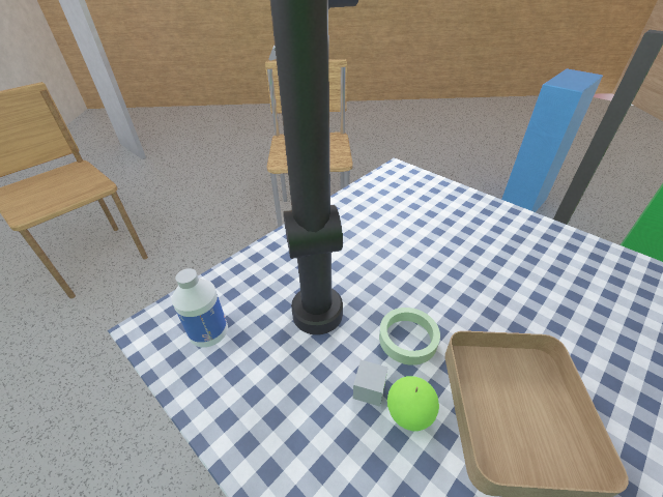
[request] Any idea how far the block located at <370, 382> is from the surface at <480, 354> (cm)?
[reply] Roughly 20.1 centimetres
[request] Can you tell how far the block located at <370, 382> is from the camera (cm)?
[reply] Roughly 50.9 centimetres
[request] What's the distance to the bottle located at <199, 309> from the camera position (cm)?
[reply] Roughly 54.4 centimetres
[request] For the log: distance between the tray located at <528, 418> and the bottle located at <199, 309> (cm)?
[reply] Roughly 50.1 centimetres
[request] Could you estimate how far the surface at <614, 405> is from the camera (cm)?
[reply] Roughly 52.2 centimetres
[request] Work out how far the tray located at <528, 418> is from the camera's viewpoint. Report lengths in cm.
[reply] Roughly 50.6 centimetres
